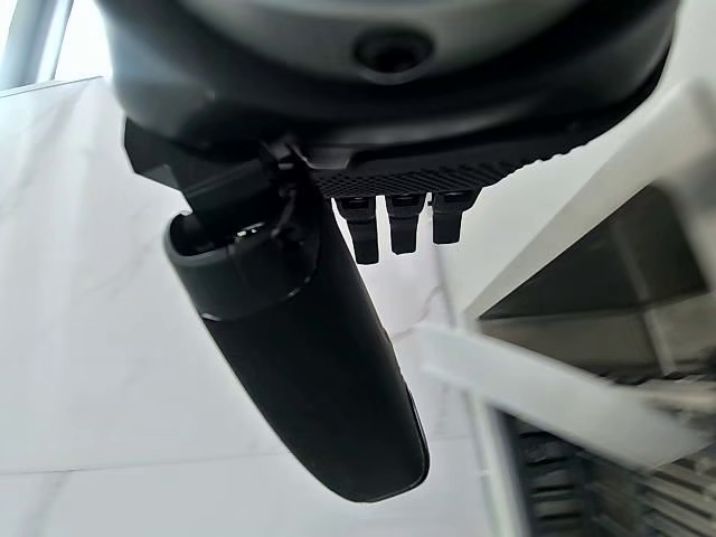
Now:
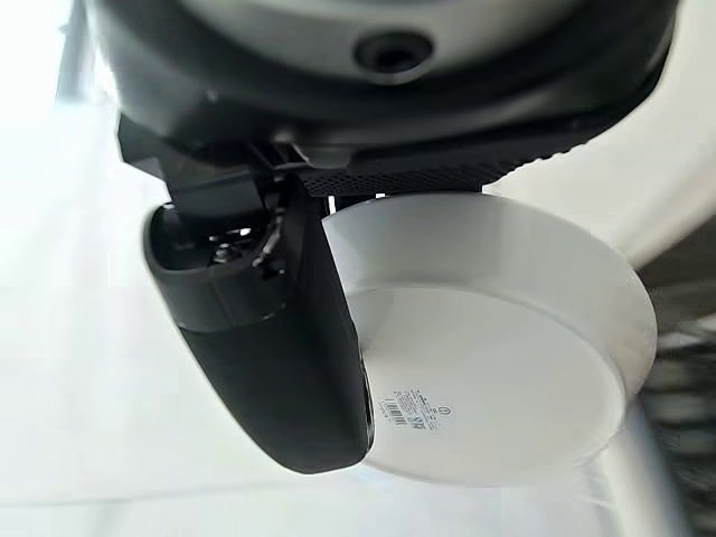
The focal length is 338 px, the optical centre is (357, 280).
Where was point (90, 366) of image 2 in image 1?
[51, 351]
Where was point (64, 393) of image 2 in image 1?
[25, 375]
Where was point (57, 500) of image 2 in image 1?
[19, 474]
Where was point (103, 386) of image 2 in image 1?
[64, 371]
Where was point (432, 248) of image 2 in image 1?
hidden
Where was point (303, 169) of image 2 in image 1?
on the gripper
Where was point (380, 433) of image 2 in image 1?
hidden
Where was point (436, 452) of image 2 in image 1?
hidden
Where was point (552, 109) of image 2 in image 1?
on the gripper
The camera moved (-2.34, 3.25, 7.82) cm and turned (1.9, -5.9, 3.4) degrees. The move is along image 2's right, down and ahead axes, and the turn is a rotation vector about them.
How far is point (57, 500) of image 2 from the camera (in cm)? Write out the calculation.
In image 1: (19, 474)
Lens distortion: too large to triangulate
Depth by eye ≈ 48.7 cm
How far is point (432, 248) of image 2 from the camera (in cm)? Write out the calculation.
In image 1: hidden, so can't triangulate
Depth by eye ≈ 11.3 cm
